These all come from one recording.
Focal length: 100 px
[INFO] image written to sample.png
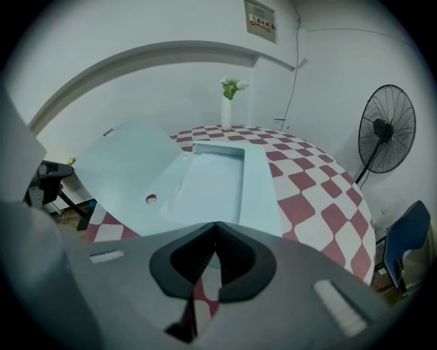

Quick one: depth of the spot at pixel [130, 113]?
about 72.5 cm
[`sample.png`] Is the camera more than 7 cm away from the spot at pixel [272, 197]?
yes
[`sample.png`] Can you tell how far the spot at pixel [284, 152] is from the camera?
about 38.1 cm
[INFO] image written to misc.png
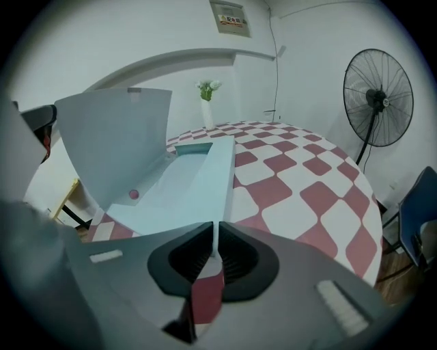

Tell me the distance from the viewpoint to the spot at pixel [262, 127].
about 50.8 cm
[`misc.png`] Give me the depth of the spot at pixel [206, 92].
about 49.9 cm
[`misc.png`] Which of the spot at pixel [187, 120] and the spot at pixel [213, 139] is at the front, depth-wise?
the spot at pixel [213, 139]
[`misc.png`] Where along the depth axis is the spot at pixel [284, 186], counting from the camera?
about 19.6 cm
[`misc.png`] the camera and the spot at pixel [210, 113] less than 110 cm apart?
yes
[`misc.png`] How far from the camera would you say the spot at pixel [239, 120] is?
about 128.1 cm
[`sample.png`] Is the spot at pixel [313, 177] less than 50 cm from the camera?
yes
